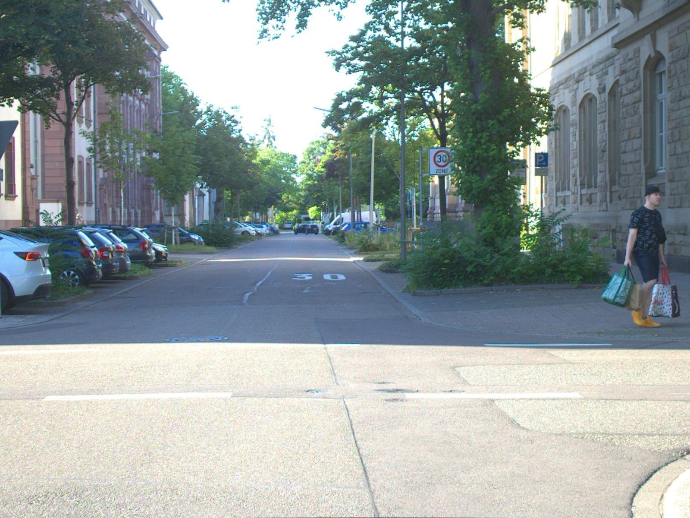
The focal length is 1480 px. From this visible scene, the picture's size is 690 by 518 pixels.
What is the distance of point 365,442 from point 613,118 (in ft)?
121

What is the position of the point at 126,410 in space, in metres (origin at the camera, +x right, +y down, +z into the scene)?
(-1.74, 1.20, 11.78)

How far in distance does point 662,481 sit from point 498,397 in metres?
3.67

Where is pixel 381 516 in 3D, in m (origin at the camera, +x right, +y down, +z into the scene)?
(0.19, 1.33, 7.68)

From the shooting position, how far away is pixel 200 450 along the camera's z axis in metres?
9.84

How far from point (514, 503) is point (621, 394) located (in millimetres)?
5048

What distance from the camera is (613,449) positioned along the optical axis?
10040 mm

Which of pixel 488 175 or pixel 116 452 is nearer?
pixel 116 452

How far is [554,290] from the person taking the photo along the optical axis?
96.1ft

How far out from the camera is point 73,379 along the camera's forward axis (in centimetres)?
1419

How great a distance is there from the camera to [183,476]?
28.8 ft

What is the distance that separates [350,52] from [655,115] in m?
9.59

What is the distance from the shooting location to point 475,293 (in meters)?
29.4

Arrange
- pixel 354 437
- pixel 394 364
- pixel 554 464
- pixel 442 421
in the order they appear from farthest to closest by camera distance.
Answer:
pixel 394 364
pixel 442 421
pixel 354 437
pixel 554 464

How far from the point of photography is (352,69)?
1703 inches

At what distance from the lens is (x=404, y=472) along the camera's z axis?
8910mm

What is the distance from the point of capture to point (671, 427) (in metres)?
11.1

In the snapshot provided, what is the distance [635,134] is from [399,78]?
6.72 m

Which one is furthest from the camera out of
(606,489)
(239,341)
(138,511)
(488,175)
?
(488,175)

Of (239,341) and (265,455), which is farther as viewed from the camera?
(239,341)

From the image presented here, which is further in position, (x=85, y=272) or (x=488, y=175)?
(x=85, y=272)

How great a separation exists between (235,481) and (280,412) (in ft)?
9.69

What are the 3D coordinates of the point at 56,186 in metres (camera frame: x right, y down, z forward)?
(-13.95, -3.49, 71.70)
